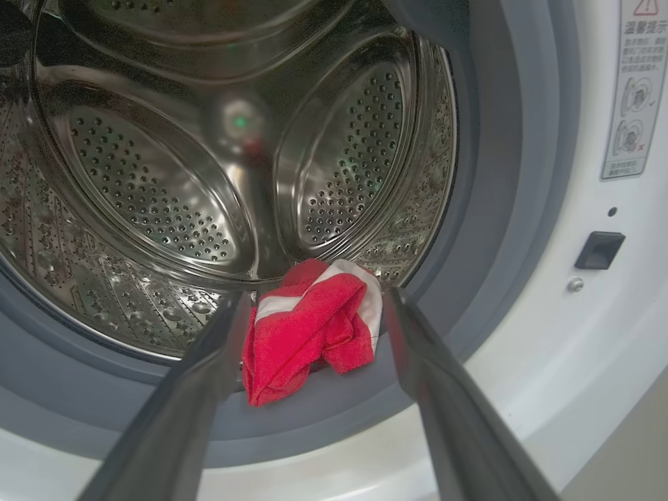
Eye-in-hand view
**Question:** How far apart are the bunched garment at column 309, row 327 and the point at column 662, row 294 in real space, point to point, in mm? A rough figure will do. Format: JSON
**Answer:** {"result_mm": 204}

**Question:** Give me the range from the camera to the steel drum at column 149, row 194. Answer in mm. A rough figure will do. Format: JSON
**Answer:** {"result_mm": 478}

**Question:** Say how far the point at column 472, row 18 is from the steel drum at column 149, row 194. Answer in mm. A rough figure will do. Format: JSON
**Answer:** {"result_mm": 464}

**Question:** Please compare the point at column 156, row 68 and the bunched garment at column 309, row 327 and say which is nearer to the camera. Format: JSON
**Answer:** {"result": "bunched garment at column 309, row 327"}

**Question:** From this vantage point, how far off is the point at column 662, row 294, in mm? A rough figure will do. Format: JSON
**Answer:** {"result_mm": 187}

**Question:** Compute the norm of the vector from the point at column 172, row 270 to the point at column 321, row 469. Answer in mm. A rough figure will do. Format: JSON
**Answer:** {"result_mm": 400}

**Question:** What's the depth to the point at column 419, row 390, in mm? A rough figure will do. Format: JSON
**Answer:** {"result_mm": 78}

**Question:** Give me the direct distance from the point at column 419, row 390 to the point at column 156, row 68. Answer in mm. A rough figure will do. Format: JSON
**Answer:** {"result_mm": 471}

